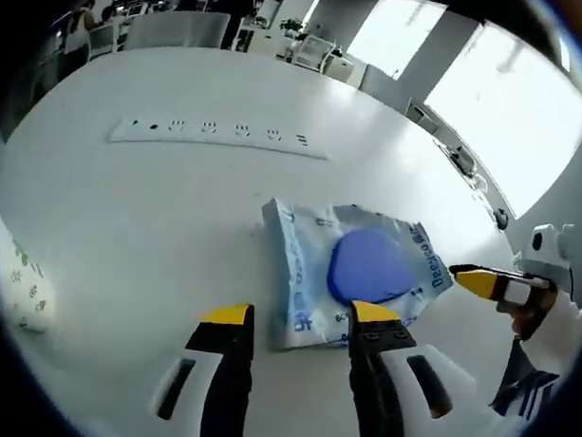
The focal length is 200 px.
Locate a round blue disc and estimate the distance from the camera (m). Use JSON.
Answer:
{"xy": [369, 266], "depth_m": 0.165}

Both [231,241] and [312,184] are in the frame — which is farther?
[312,184]

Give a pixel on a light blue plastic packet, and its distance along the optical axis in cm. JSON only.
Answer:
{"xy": [305, 266], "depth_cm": 14.5}

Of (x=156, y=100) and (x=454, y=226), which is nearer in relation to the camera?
(x=156, y=100)

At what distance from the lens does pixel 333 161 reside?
0.876ft

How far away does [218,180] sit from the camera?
0.176 m

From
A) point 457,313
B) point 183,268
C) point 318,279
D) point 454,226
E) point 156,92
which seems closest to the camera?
point 183,268

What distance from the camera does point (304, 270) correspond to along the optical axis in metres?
0.142

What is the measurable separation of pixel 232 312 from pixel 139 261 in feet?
0.263

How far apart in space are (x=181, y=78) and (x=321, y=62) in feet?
9.677

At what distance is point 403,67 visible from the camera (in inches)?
76.66

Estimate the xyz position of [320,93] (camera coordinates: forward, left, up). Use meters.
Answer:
(0.454, -0.074, 0.331)

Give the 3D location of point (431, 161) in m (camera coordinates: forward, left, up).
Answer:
(0.552, -0.486, 0.200)

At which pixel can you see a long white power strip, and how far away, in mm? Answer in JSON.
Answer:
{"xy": [215, 135], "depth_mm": 209}

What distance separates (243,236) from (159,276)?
2.88 inches

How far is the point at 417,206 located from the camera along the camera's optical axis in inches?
11.76

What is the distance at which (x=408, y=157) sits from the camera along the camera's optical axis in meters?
0.438

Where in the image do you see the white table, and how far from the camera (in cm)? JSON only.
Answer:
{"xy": [162, 209], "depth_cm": 13.8}

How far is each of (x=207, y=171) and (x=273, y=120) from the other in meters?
0.151

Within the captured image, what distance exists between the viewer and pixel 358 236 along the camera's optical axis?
18.0 cm

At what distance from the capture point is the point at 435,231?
0.281 meters
